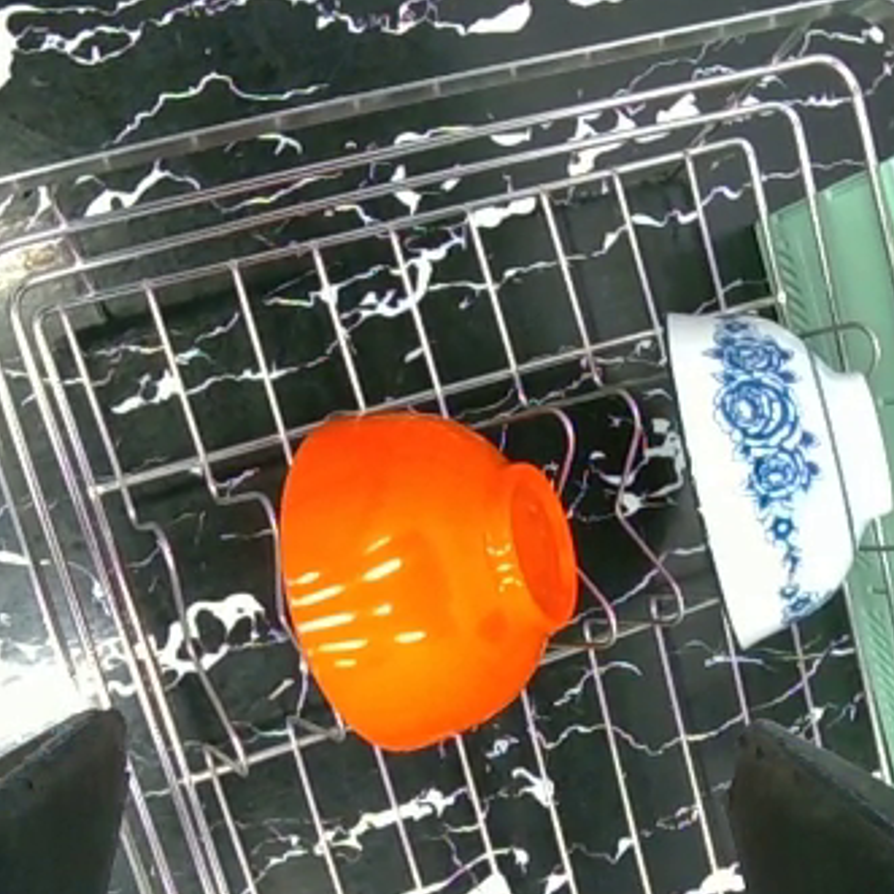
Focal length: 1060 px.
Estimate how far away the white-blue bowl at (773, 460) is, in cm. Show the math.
Real size ≈ 9.5 cm
Edge pixels: (759, 318), (818, 610)
Size in the image = sqrt((818 - 759)^2 + (610 - 318)^2) = 298 px
Distance from the camera = focal length * real size / size in the image = 1060 * 9.5 / 298 = 33.8 cm
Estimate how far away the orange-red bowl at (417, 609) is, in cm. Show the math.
Real size ≈ 10.2 cm
Edge pixels: (402, 412), (455, 735)
Size in the image = sqrt((455 - 402)^2 + (735 - 412)^2) = 327 px
Distance from the camera = focal length * real size / size in the image = 1060 * 10.2 / 327 = 33.1 cm
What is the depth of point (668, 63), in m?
0.425
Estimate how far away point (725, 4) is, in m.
0.428
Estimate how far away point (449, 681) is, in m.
0.311
